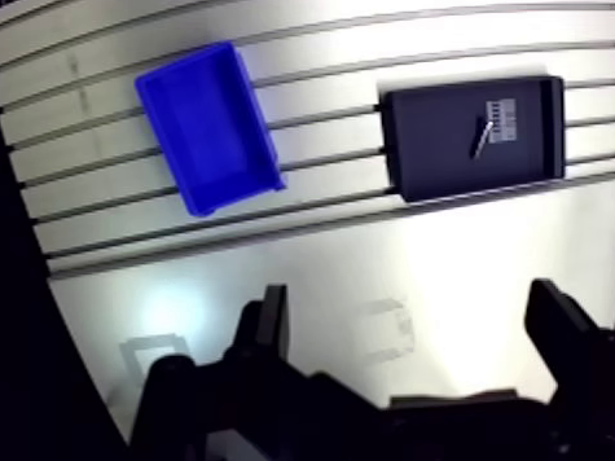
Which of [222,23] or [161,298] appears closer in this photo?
[222,23]

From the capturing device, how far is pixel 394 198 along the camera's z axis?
582 millimetres

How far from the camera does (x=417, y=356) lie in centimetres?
65.8

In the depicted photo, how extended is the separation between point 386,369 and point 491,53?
17.12 inches

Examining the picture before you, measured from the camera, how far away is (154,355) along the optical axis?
642 millimetres

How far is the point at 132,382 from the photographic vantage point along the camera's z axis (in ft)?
2.163

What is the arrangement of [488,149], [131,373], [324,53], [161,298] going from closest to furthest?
[324,53]
[488,149]
[161,298]
[131,373]

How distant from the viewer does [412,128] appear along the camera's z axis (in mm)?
543

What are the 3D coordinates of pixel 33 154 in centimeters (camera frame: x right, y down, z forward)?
(-33.9, -9.4, 54.1)

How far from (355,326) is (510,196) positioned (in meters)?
0.259

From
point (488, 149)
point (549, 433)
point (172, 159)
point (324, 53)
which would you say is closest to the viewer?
point (549, 433)

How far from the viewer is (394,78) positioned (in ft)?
1.733

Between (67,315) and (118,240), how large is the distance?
138mm

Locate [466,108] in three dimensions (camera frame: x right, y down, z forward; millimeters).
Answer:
(181, -140, 536)

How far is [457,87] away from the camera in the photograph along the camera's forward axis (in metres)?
0.521

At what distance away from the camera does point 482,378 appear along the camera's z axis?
2.234 ft

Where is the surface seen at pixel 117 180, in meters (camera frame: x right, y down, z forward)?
(-0.226, -0.060, 0.560)

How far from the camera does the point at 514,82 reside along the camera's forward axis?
523mm

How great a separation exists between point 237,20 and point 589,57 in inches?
16.81

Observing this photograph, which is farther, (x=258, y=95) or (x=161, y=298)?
(x=161, y=298)

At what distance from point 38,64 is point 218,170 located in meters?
0.258

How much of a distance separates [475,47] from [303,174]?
24.9 cm
